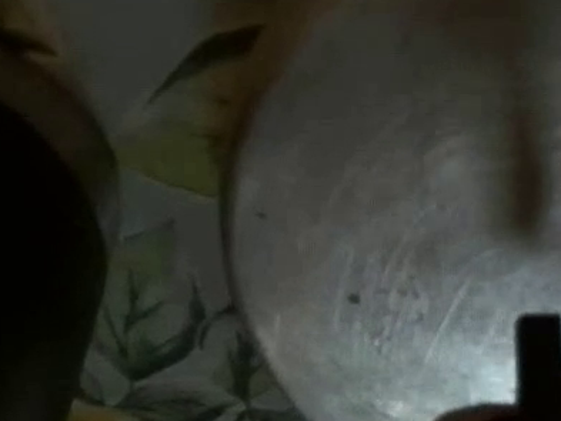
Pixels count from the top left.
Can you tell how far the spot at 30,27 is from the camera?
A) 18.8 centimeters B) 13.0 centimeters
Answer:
A) 18.8 centimeters
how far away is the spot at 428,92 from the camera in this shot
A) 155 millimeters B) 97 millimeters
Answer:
A) 155 millimeters
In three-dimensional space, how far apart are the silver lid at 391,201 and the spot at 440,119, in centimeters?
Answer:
1.7 centimeters.
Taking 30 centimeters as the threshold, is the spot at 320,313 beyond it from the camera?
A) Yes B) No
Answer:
B) No
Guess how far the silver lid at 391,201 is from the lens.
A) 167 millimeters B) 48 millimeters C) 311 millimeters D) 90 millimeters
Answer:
A) 167 millimeters
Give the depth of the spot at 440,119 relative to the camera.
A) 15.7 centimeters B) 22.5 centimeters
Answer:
A) 15.7 centimeters
